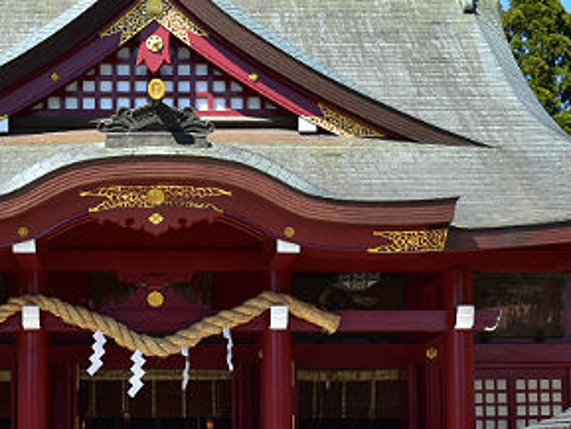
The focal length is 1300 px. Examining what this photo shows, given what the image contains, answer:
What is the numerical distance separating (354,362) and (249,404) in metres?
1.91

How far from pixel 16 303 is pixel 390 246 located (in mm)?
4829

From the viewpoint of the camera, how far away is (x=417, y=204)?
16.5 metres

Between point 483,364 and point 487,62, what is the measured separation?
23.5ft

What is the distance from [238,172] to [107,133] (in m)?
2.04

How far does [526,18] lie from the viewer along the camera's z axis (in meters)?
41.0

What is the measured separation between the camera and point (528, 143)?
21.1 meters

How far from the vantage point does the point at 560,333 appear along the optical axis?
18.8 metres

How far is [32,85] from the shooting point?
19.3m

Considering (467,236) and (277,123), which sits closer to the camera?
(467,236)

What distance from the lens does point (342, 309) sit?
19.2 m

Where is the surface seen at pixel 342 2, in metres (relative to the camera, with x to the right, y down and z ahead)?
(1.06, -4.02, 25.15)

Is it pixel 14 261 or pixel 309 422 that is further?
pixel 309 422

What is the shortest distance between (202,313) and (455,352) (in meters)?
3.32

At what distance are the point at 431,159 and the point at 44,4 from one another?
8.64 metres

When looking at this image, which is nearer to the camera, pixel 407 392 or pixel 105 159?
pixel 105 159

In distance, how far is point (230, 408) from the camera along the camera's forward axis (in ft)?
64.8

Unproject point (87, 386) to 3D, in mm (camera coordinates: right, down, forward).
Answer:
(-3003, 2621, 19541)

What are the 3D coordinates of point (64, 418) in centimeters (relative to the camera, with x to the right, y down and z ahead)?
(-333, 308, 1931)

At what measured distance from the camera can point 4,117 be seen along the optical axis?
19.3 m

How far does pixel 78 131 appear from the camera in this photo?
1946cm
